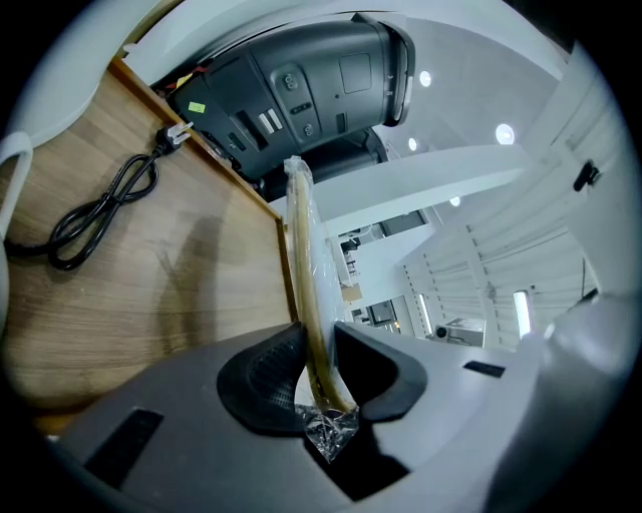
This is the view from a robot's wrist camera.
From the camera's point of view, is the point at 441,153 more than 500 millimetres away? yes
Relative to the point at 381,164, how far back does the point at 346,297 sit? That's about 3305 millimetres.
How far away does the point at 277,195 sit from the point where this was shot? 1001 millimetres.
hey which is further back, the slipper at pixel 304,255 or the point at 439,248 The point at 439,248 is farther.
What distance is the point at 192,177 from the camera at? Looks like 152 millimetres.
